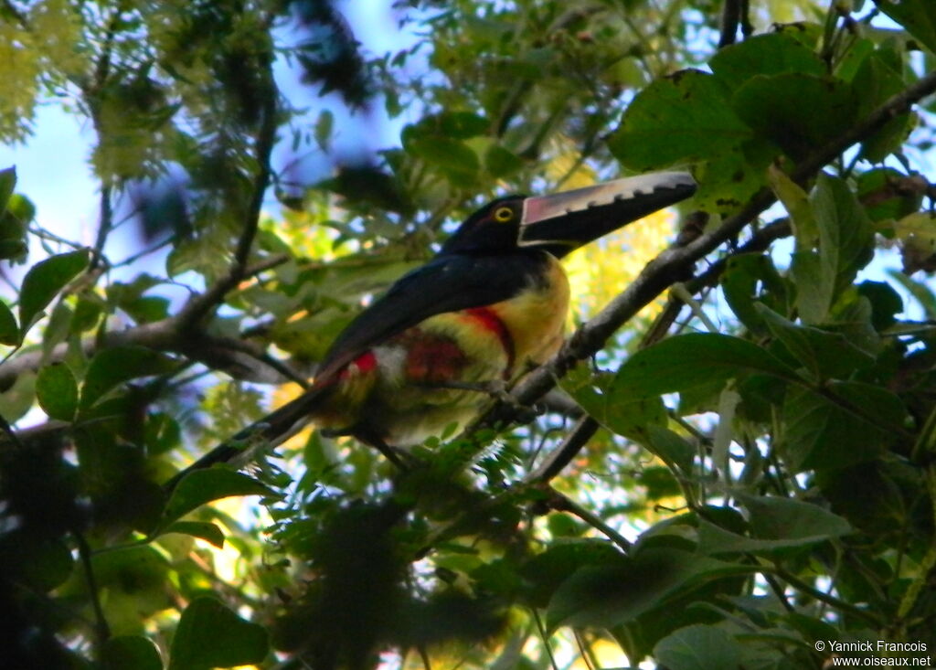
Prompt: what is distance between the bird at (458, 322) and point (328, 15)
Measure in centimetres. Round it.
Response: 47 centimetres

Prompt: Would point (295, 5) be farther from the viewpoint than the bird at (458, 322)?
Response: no

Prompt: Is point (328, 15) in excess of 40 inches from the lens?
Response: no

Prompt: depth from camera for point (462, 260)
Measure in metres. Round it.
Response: 1.32 metres

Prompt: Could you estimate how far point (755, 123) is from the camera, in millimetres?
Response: 830 millimetres

